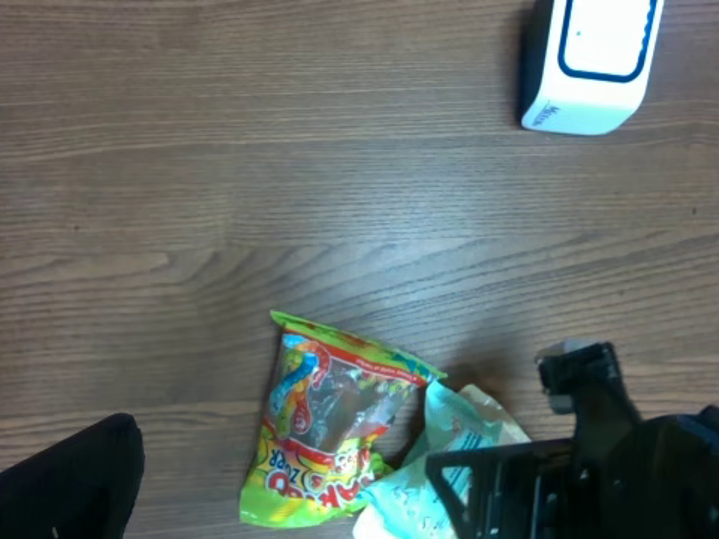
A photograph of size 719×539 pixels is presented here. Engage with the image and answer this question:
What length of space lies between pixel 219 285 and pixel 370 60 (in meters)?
0.236

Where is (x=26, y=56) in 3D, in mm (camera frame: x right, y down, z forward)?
(-272, -175, 415)

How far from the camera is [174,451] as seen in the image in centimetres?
40.0

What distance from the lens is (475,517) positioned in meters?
0.267

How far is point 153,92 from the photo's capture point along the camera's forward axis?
0.419 meters

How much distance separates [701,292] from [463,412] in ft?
0.868

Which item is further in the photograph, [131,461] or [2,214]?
[2,214]

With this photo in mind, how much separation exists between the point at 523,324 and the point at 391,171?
17.8cm

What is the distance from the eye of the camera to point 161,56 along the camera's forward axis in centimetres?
42.1

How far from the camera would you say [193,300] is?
409 millimetres

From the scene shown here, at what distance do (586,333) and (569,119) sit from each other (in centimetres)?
19.0

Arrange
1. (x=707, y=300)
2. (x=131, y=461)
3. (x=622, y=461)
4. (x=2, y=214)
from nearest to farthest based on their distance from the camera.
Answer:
(x=131, y=461)
(x=622, y=461)
(x=2, y=214)
(x=707, y=300)

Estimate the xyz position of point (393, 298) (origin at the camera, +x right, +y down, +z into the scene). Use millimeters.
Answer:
(30, 25, 418)

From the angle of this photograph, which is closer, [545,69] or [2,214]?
[545,69]

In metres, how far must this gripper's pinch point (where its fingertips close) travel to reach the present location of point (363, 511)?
0.330

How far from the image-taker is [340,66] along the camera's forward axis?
430 mm

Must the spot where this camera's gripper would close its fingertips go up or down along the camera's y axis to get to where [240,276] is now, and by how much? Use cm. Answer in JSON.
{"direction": "up", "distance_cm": 2.8}

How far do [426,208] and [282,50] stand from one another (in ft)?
0.611

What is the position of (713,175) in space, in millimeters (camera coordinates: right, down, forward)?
(342, -91, 443)

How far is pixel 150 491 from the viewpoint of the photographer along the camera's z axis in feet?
1.302

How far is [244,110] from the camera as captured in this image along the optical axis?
0.422 metres

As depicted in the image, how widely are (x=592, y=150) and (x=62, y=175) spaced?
18.11 inches

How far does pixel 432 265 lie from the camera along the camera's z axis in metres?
0.422

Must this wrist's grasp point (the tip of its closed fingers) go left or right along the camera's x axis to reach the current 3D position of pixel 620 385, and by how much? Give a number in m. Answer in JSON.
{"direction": "right", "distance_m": 0.143}

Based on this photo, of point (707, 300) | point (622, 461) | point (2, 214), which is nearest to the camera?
point (622, 461)

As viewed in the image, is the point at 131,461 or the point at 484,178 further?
the point at 484,178

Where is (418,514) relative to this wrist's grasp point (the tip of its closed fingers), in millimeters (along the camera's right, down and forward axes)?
(37, 139, 245)
